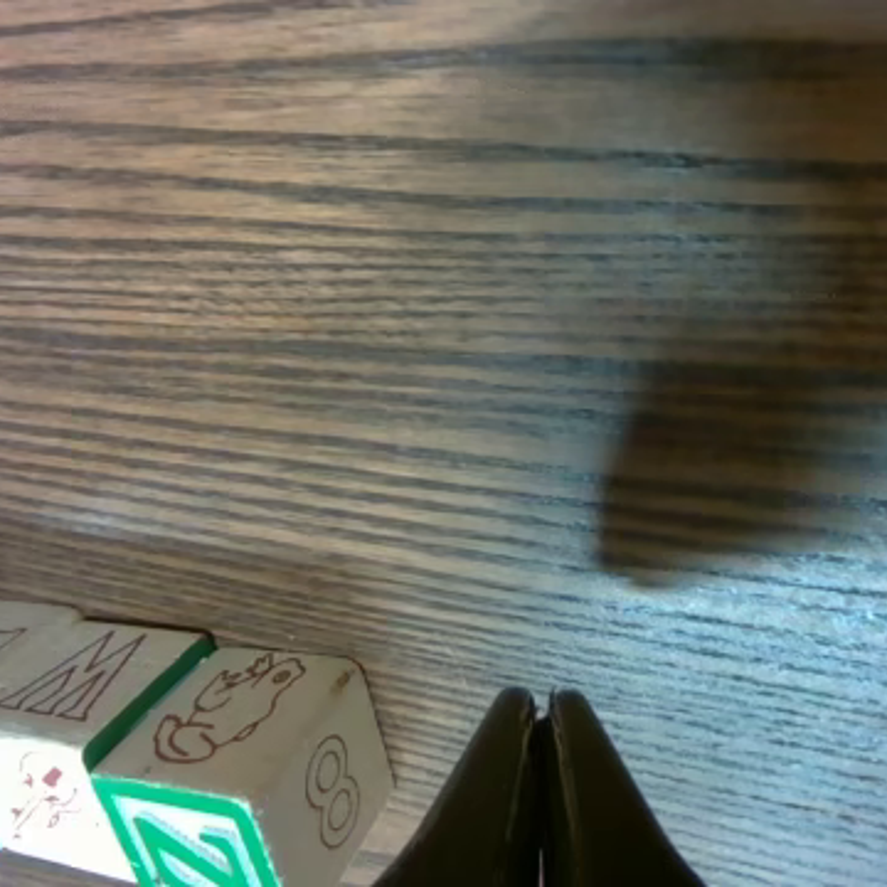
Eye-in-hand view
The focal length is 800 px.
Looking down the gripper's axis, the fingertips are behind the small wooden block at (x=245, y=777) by 1 cm.
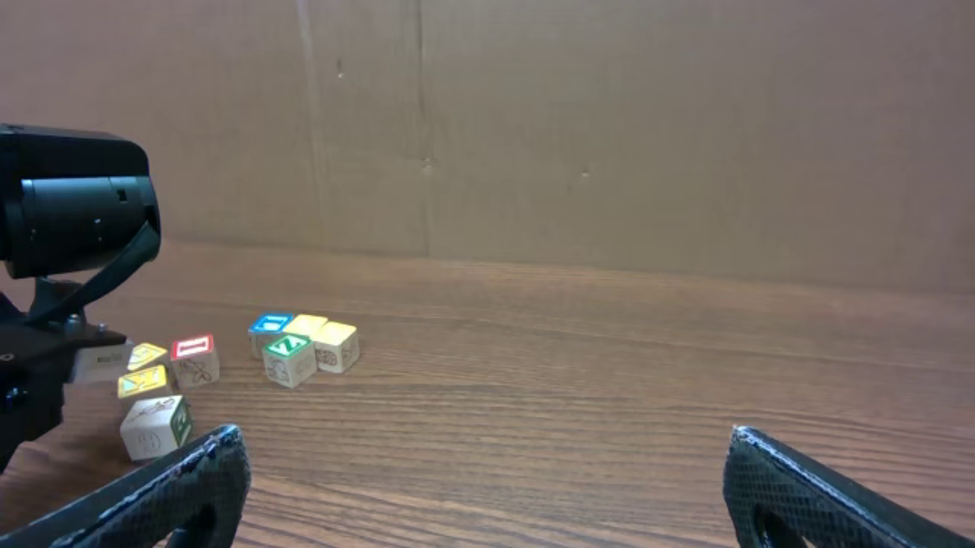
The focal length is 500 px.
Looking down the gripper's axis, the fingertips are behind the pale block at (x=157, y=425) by 18 cm.
